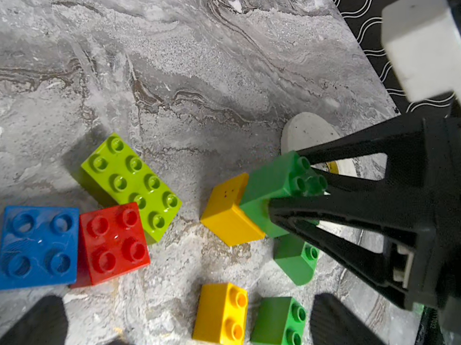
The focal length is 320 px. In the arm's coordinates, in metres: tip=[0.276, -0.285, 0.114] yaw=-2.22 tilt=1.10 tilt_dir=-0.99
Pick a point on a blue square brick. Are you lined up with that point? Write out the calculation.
Blue square brick: pixel (40, 232)
Where the gripper would land if it went straight down: (86, 322)
Gap right in the image ≈ -0.038 m
Gap up in the image ≈ 0.032 m
Image right, in the arm's axes = (cos(yaw), sin(yaw)) = (cos(-2.22), sin(-2.22)) = (-0.605, -0.797)
Image up, in the arm's axes = (-sin(yaw), cos(yaw)) = (0.797, -0.605)
Move = gap right * image right + gap up * image up = -0.038 * (-0.605, -0.797) + 0.032 * (0.797, -0.605) = (0.048, 0.011) m
New position = tip + move = (0.276, -0.285) + (0.048, 0.011) = (0.324, -0.274) m
Length of the move = sqrt(0.048^2 + 0.011^2) = 0.049 m
Lined up (within 0.02 m)? 0.049 >= 0.02, so no
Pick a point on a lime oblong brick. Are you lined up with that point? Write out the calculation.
Lime oblong brick: pixel (115, 167)
Where the gripper would land if it went straight down: (86, 322)
Gap right in the image ≈ -0.001 m
Gap up in the image ≈ 0.077 m
Image right, in the arm's axes = (cos(yaw), sin(yaw)) = (cos(-2.22), sin(-2.22)) = (-0.605, -0.797)
Image up, in the arm's axes = (-sin(yaw), cos(yaw)) = (0.797, -0.605)
Move = gap right * image right + gap up * image up = -0.001 * (-0.605, -0.797) + 0.077 * (0.797, -0.605) = (0.062, -0.046) m
New position = tip + move = (0.276, -0.285) + (0.062, -0.046) = (0.338, -0.331) m
Length of the move = sqrt(0.062^2 + (-0.046)^2) = 0.077 m
Lined up (within 0.02 m)? 0.077 >= 0.02, so no
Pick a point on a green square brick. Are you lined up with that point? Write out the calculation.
Green square brick: pixel (278, 330)
Where the gripper would land if it went straight down: (86, 322)
Gap right in the image ≈ 0.124 m
Gap up in the image ≈ -0.004 m
Image right, in the arm's axes = (cos(yaw), sin(yaw)) = (cos(-2.22), sin(-2.22)) = (-0.605, -0.797)
Image up, in the arm's axes = (-sin(yaw), cos(yaw)) = (0.797, -0.605)
Move = gap right * image right + gap up * image up = 0.124 * (-0.605, -0.797) + (-0.004) * (0.797, -0.605) = (-0.078, -0.096) m
New position = tip + move = (0.276, -0.285) + (-0.078, -0.096) = (0.198, -0.381) m
Length of the move = sqrt((-0.078)^2 + (-0.096)^2) = 0.124 m
Lined up (within 0.02 m)? 0.124 >= 0.02, so no
